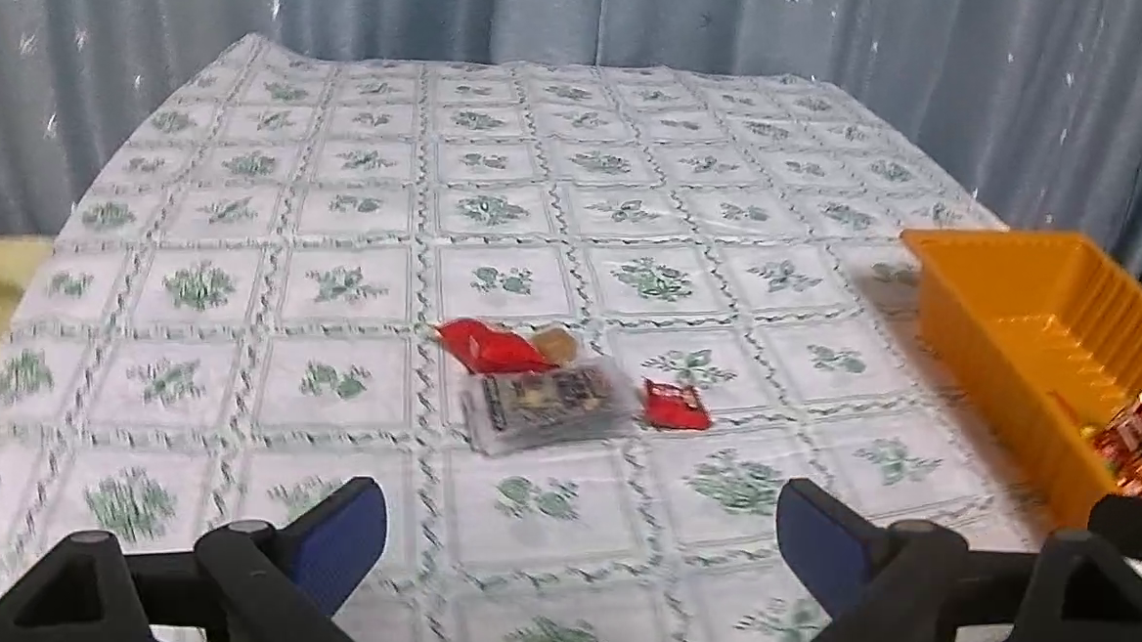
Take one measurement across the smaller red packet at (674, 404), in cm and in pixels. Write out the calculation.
Physical span ≈ 3.2 cm
Edges: (644, 403), (703, 406)
Span in pixels = √((703 − 644)² + (406 − 403)²) = 59 px
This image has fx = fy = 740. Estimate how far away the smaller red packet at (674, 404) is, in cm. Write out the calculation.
Distance = focal length × physical span / span in pixels = 740 × 3.2 / 59 = 40.1 cm
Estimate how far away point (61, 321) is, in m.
0.384
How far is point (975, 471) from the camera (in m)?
0.374
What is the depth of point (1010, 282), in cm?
49.1
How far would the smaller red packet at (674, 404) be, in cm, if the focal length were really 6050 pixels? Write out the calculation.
Distance = focal length × physical span / span in pixels = 6050 × 3.2 / 59 = 328.1 cm
